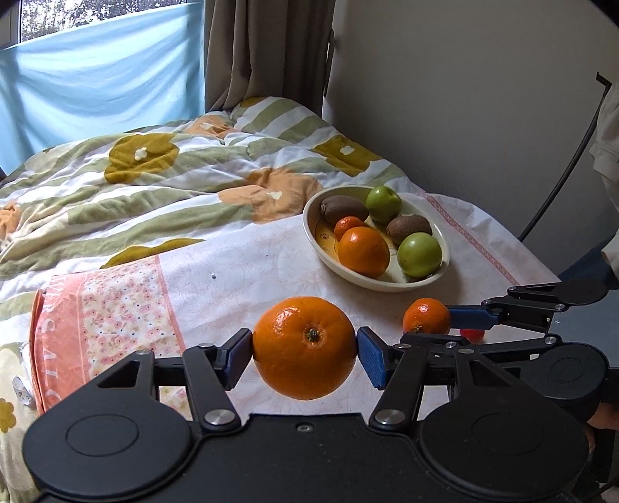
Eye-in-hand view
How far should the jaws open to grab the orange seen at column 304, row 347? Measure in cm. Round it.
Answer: Roughly 5 centimeters.
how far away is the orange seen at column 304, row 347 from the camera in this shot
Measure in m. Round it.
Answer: Roughly 0.14 meters.
